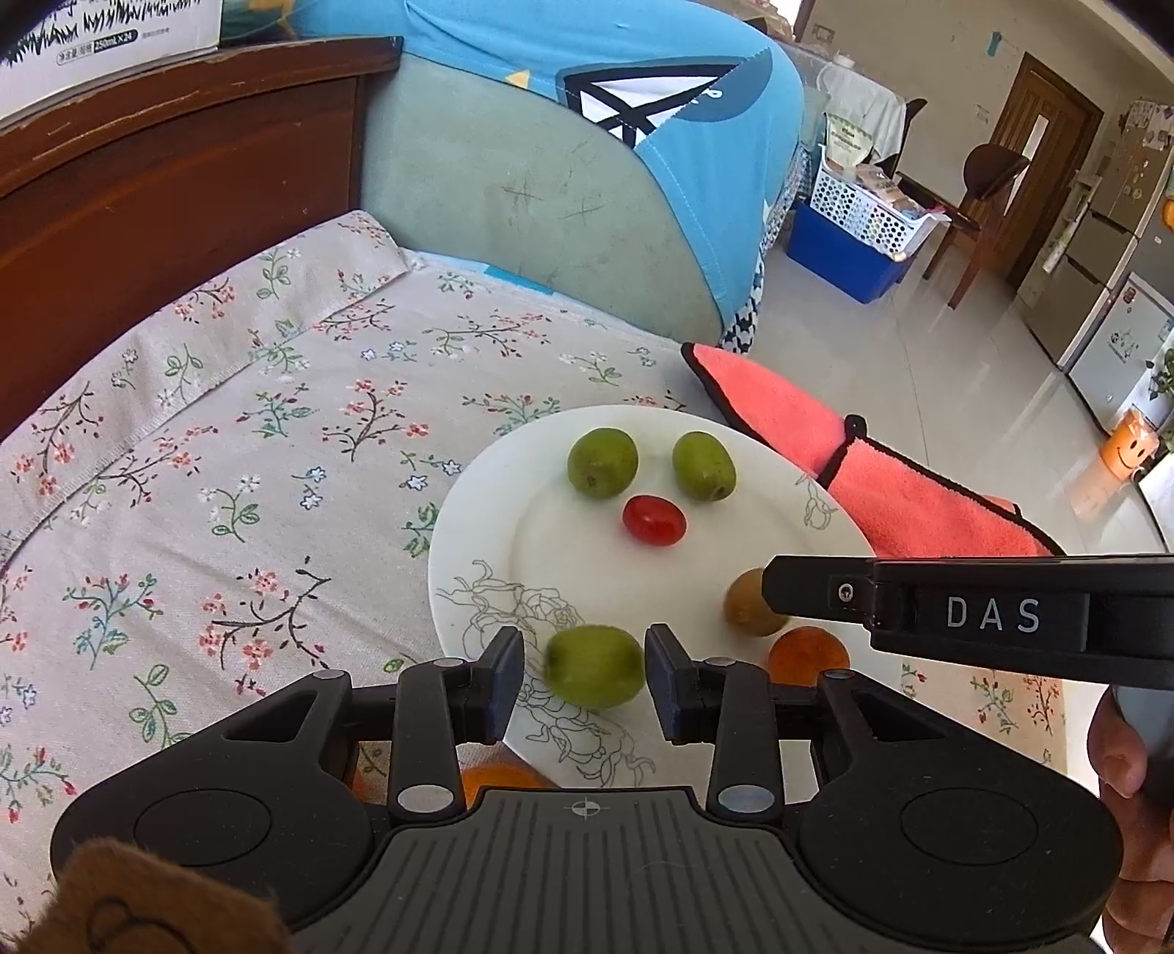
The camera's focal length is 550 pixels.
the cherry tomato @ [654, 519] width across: 3 cm
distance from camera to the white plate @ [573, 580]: 22 cm
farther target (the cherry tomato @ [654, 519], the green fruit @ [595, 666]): the cherry tomato
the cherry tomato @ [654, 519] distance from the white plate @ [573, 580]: 4 cm
